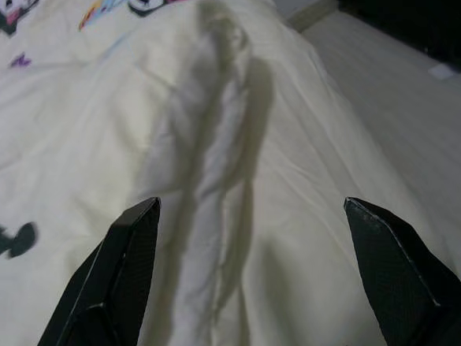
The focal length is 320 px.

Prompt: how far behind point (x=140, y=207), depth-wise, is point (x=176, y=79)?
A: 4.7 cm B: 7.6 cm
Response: B

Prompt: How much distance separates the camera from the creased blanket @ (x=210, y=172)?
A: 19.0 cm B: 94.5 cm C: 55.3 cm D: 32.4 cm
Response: A

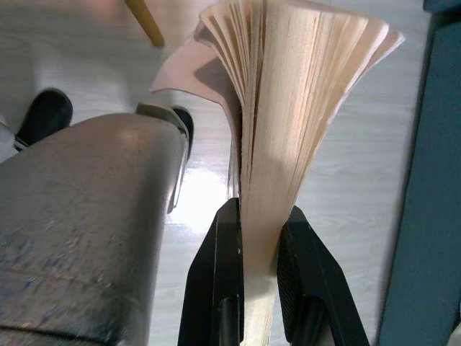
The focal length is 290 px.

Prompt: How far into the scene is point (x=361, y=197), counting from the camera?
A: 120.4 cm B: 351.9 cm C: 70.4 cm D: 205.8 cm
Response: C

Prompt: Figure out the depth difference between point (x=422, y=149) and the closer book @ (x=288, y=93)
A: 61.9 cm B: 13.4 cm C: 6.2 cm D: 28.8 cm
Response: A

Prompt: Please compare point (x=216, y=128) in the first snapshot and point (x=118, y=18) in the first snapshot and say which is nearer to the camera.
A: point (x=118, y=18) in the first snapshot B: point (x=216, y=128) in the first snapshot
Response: B

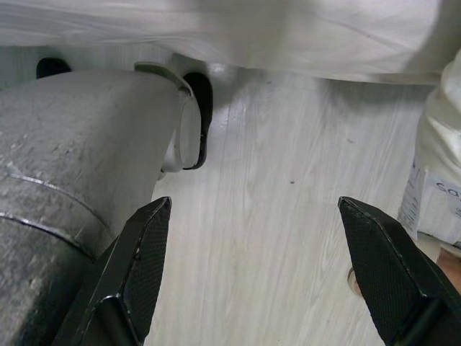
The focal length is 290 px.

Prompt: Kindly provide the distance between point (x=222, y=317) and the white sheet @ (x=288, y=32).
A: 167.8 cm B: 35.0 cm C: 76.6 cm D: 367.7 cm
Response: C

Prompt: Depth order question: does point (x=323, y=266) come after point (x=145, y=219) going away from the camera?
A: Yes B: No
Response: A

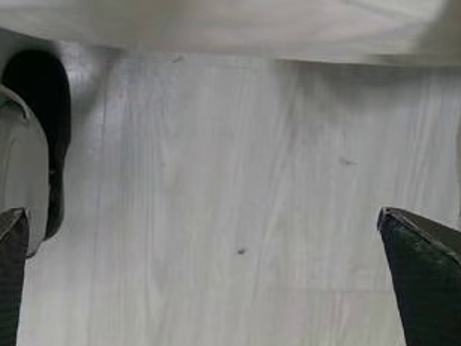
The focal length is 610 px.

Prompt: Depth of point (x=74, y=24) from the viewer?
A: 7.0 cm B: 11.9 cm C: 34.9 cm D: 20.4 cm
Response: D

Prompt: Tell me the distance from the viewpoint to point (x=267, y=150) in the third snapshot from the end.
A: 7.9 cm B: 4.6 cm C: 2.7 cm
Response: A

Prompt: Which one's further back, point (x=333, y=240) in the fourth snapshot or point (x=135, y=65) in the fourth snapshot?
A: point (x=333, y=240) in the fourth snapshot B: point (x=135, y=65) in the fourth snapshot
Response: A

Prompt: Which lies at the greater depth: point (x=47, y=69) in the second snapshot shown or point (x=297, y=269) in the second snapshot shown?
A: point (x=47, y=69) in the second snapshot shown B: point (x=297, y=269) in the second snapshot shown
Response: A

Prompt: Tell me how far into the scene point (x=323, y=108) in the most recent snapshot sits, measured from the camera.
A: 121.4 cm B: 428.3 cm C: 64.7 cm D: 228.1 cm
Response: C

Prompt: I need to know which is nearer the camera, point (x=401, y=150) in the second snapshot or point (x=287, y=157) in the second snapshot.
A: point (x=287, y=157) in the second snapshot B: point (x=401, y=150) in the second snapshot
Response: A

